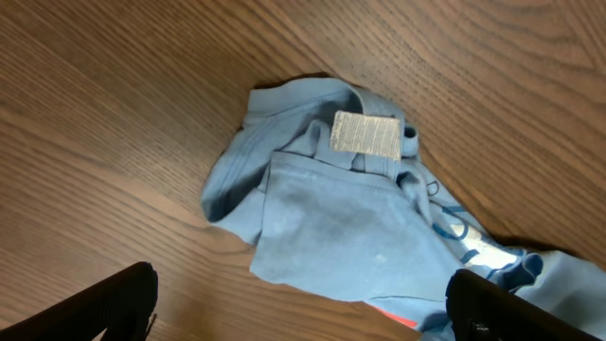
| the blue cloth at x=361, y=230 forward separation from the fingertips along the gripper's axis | 11 cm |
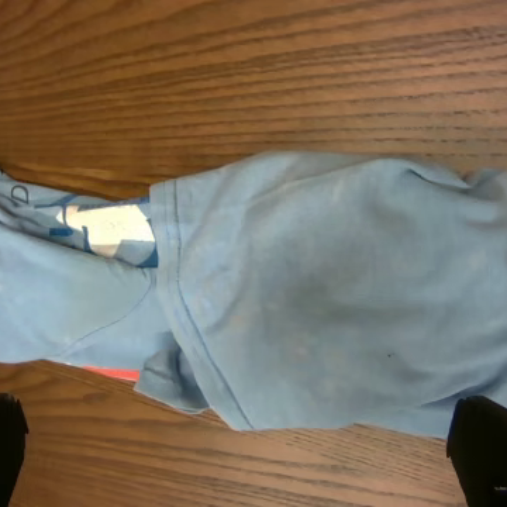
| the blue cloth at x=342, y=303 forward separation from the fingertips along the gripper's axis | 14 cm |
